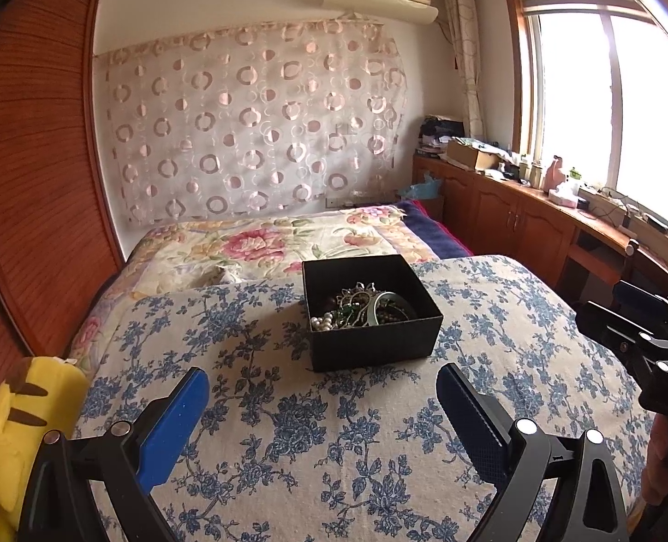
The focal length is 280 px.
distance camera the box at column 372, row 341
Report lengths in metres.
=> 0.255 m
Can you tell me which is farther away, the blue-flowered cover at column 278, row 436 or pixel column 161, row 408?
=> the blue-flowered cover at column 278, row 436
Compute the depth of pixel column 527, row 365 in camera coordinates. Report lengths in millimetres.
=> 261 mm
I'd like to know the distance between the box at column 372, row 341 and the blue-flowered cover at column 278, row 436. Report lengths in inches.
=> 4.7 in
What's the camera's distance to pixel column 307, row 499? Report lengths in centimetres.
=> 15.8 cm
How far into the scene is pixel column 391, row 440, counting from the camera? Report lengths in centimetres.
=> 20.3 cm
